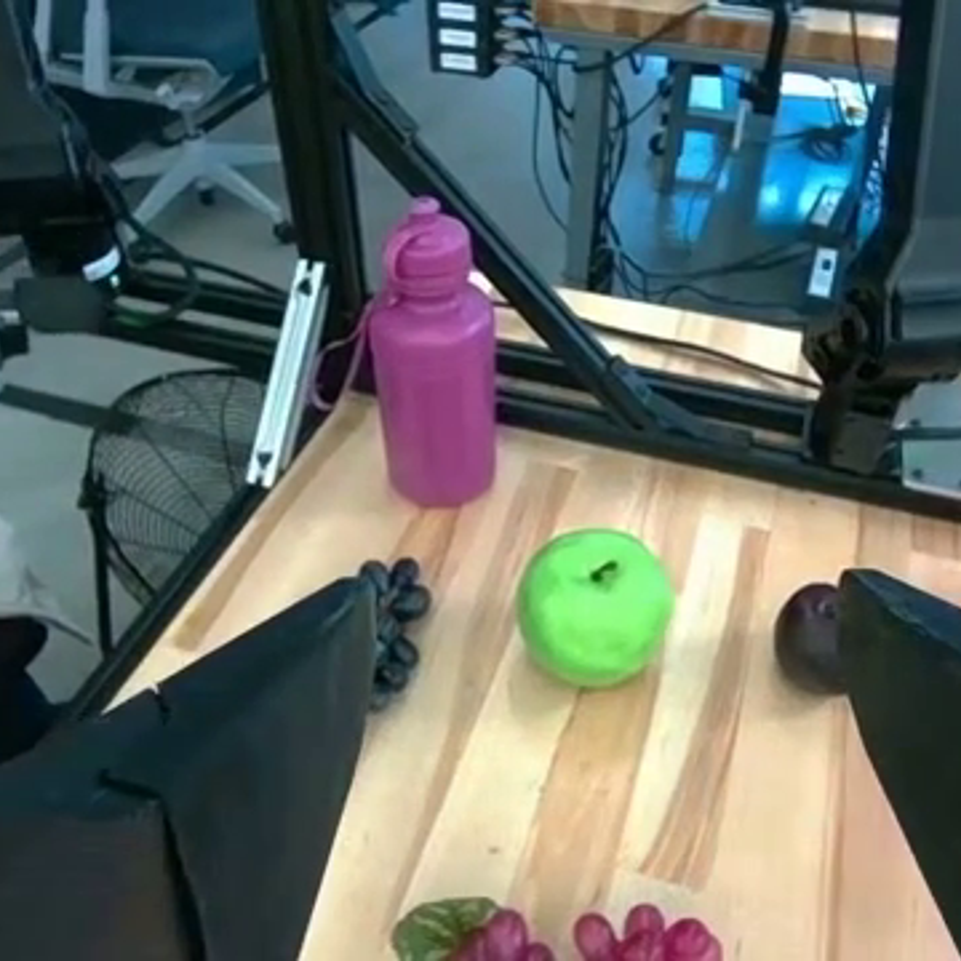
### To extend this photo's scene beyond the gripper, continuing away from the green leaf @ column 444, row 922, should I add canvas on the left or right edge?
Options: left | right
right

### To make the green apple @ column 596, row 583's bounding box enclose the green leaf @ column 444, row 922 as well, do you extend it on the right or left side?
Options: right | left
left

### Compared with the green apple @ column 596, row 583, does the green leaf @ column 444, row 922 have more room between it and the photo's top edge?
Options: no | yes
yes

